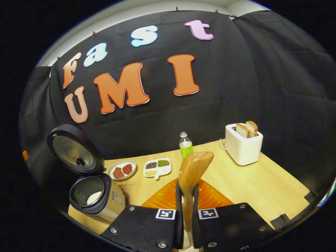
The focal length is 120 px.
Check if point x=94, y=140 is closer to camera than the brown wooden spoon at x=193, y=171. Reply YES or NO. NO
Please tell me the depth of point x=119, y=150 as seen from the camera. 829 mm from the camera.
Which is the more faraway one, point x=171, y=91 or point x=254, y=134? Point x=171, y=91 is the more distant one.
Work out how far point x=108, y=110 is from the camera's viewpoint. Around 708 mm.
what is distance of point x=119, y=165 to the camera I'd estimate 684 mm.
